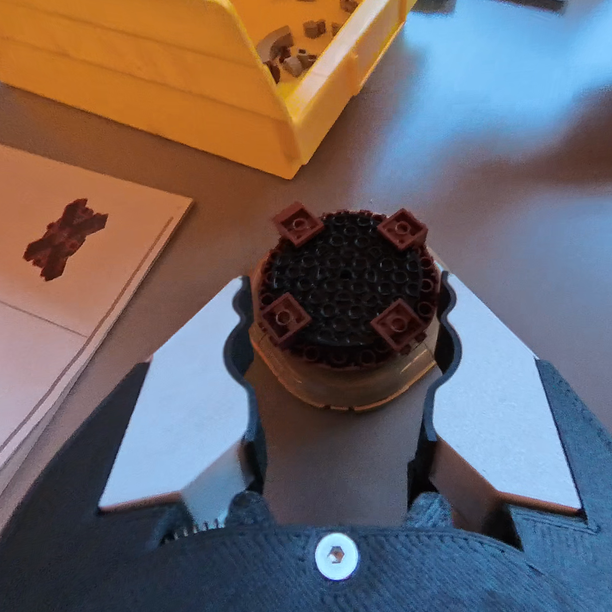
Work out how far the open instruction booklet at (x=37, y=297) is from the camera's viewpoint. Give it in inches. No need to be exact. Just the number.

9

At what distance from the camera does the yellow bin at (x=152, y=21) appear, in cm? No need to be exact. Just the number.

16

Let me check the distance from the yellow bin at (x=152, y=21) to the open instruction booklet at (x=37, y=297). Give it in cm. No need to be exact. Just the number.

15

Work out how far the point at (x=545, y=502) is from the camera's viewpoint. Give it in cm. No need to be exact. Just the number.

6

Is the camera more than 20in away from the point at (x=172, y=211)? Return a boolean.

false

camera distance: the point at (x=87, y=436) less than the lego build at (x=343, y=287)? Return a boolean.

true

